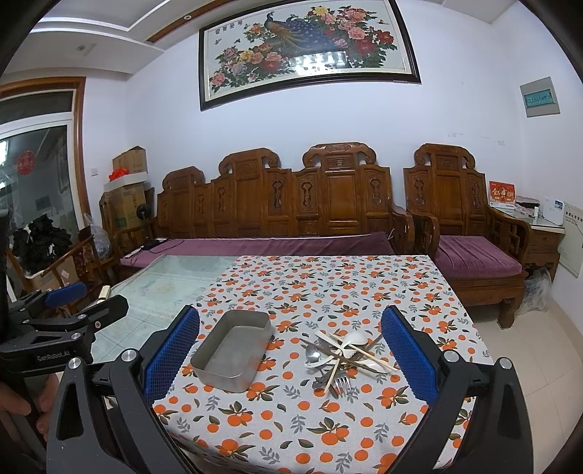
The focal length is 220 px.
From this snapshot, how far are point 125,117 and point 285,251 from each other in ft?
8.411

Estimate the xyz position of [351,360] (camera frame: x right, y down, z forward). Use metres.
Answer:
(0.124, 0.230, 0.399)

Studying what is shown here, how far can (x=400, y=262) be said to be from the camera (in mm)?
805

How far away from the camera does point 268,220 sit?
5.438 ft

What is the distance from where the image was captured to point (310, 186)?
1556 millimetres

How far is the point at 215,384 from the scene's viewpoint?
0.361 m

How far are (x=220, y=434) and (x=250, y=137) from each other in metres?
1.796

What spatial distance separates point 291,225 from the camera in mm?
1612

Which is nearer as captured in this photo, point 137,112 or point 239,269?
point 239,269

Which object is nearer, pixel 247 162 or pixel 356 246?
pixel 356 246

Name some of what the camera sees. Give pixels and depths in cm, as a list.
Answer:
- empty metal tray (233,348): 47.7 cm
- armchair (474,251): 95.7 cm
- orange-patterned tablecloth (328,288): 69.9 cm

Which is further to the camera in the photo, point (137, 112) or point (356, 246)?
point (137, 112)

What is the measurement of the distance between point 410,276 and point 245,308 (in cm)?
55.8

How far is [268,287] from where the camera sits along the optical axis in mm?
742

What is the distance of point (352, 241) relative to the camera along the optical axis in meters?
1.361

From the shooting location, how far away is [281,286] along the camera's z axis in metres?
0.750

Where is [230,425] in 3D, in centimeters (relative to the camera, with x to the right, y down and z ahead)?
(-10.2, 31.0, 28.6)

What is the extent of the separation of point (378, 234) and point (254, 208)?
930 millimetres
